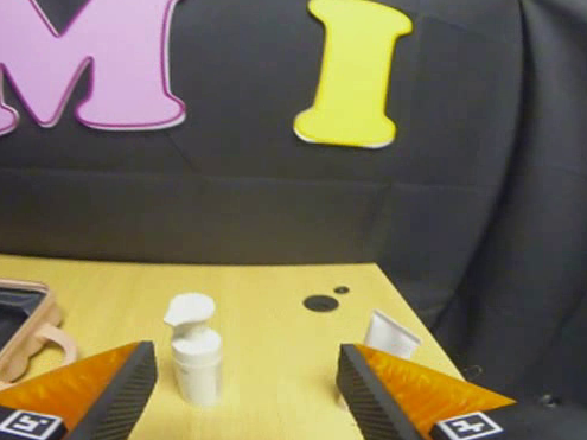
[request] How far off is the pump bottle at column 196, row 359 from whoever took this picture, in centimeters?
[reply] 27.6 centimeters.
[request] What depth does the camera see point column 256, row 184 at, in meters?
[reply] 0.556 meters, roughly.
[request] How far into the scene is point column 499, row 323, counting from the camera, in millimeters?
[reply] Roughly 643 millimeters.
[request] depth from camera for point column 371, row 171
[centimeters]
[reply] It's about 57.5 centimeters away.
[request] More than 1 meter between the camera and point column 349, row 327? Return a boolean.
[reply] False
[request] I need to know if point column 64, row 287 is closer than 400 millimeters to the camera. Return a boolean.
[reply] False
